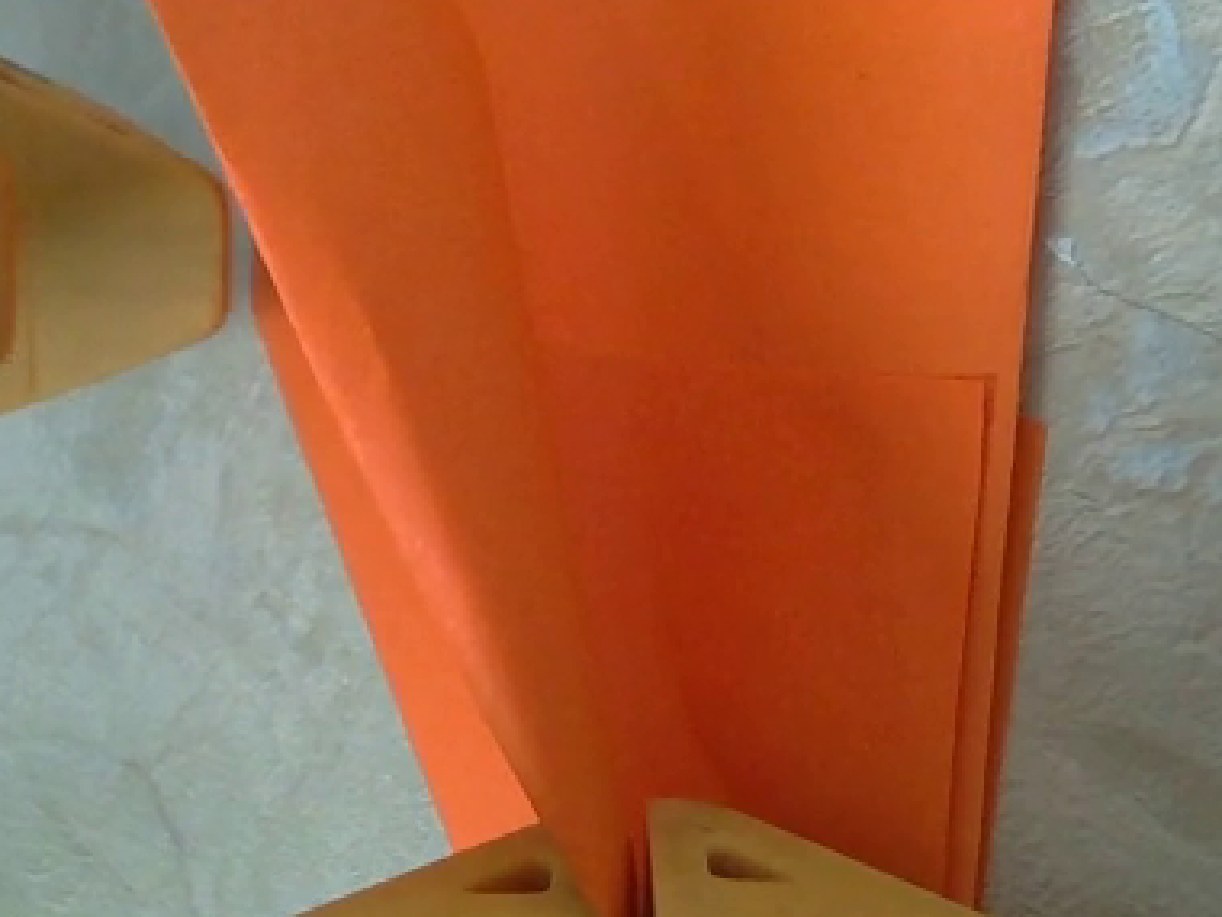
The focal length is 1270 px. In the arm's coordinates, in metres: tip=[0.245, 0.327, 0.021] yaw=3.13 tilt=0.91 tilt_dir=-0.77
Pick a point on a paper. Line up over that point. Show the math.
Paper: pixel (731, 127)
Where the gripper would land: (716, 843)
Error right in the picture ≈ 0.006 m
Error up in the picture ≈ 0.056 m
Picture right, in the arm's axes = (cos(yaw), sin(yaw)) = (cos(3.13), sin(3.13)) = (-1.000, 0.012)
Picture up, in the arm's axes = (-sin(yaw), cos(yaw)) = (-0.012, -1.000)
Move = error right × picture right + error up × picture up = 0.006 × (-1.000, 0.012) + 0.056 × (-0.012, -1.000) = (-0.007, -0.056) m
Goal = tip + move = (0.245, 0.327) + (-0.007, -0.056) = (0.238, 0.271) m
Length of the move = √((-0.007)² + (-0.056)²) = 0.056 m
Lined up before moving (within 0.02 m)? 0.056 ≥ 0.02, so no
